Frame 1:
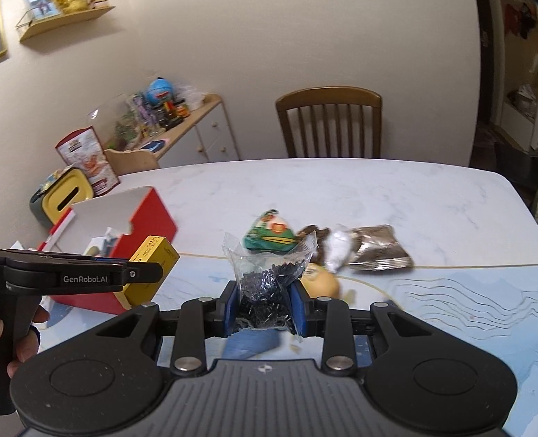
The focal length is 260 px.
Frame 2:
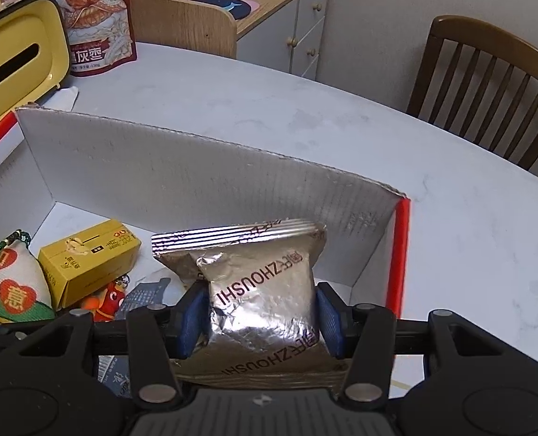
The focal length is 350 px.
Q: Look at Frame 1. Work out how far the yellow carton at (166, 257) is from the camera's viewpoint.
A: Relative to the camera, the yellow carton at (166, 257) sits at a depth of 24.0 cm.
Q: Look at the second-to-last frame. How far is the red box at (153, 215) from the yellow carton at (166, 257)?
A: As the crow flies, the red box at (153, 215) to the yellow carton at (166, 257) is 21.0 cm.
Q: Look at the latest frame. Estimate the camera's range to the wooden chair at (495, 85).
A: Along the camera's viewing axis, the wooden chair at (495, 85) is 77.4 cm out.
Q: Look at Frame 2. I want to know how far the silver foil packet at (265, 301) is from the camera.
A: The silver foil packet at (265, 301) lies at roughly 13.1 cm from the camera.
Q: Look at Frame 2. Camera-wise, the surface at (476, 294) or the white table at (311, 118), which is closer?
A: In the comparison between the surface at (476, 294) and the white table at (311, 118), the closer to the camera is the surface at (476, 294).
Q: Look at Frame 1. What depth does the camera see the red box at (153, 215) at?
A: From where the picture was taken, the red box at (153, 215) is about 42.0 cm away.
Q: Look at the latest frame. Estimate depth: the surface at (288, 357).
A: The surface at (288, 357) appears at a camera distance of 12.2 cm.
